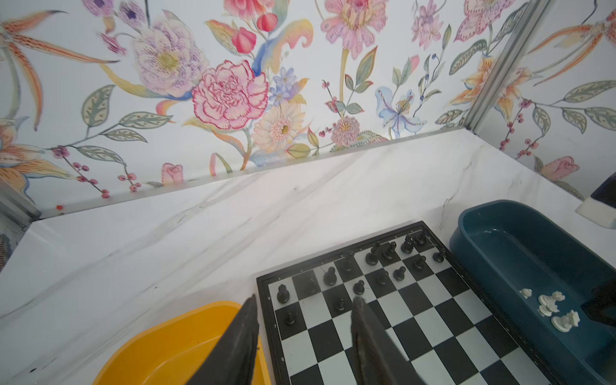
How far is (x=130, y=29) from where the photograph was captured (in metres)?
0.341

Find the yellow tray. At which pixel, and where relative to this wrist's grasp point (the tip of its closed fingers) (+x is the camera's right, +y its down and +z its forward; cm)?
[173, 339], offset (-15.7, 12.1, 16.5)

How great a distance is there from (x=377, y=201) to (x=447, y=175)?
0.214m

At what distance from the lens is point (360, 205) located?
0.463 meters

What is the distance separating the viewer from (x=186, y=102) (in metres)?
0.432

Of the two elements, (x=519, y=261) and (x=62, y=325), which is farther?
(x=519, y=261)

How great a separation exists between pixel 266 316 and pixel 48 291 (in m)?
0.341

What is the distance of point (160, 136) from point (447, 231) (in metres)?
0.608

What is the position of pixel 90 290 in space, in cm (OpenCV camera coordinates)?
(-32.9, 14.9, 33.2)

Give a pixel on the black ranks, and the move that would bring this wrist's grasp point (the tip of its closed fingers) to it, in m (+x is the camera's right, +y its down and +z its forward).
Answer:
(372, 259), offset (0.108, 0.057, 0.253)

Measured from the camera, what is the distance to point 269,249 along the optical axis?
0.387m

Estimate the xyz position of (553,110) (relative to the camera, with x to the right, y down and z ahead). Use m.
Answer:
(0.639, -0.184, 0.554)

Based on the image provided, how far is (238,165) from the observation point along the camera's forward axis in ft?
1.826

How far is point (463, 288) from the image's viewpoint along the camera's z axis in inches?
12.80

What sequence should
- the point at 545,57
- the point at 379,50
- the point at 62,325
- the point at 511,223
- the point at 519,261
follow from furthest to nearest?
the point at 545,57 → the point at 379,50 → the point at 511,223 → the point at 519,261 → the point at 62,325

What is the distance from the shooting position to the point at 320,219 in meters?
0.435

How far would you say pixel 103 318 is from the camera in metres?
0.307

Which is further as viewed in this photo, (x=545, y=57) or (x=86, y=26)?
(x=545, y=57)

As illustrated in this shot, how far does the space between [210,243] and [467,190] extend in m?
0.566
